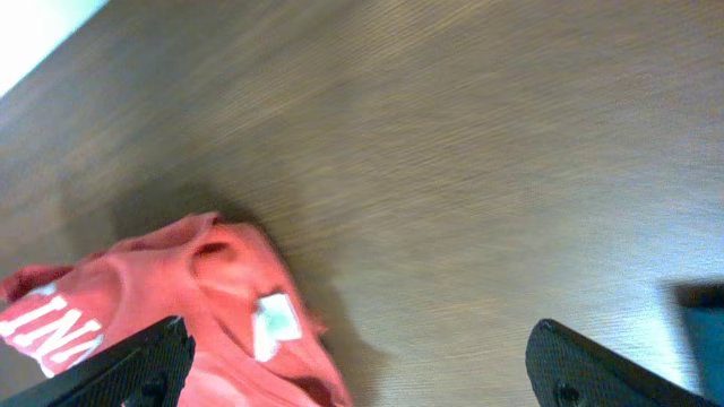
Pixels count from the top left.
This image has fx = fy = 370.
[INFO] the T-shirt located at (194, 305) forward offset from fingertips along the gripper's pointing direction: 127 mm
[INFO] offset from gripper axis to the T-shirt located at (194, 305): 115 mm to the left, then 98 mm down
